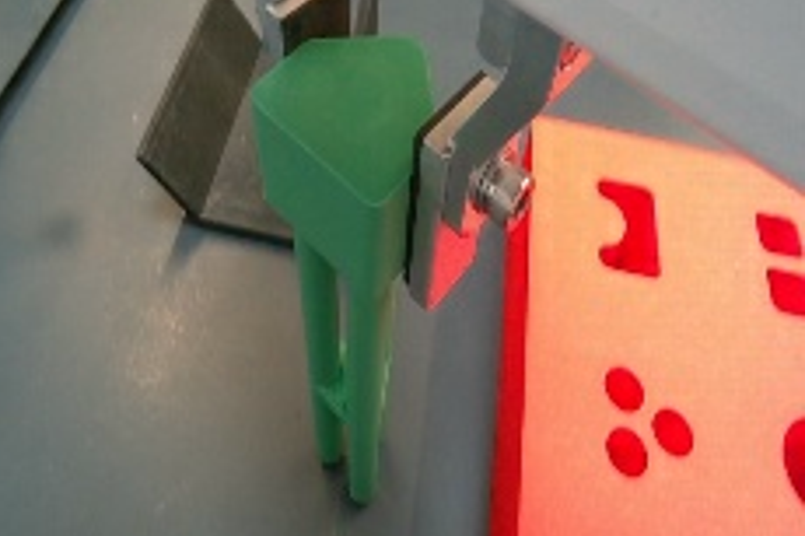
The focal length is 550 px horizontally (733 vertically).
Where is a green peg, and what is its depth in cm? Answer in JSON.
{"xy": [341, 120], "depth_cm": 13.5}
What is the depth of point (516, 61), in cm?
9.9
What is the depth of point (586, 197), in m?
0.253
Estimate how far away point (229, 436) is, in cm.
25.6
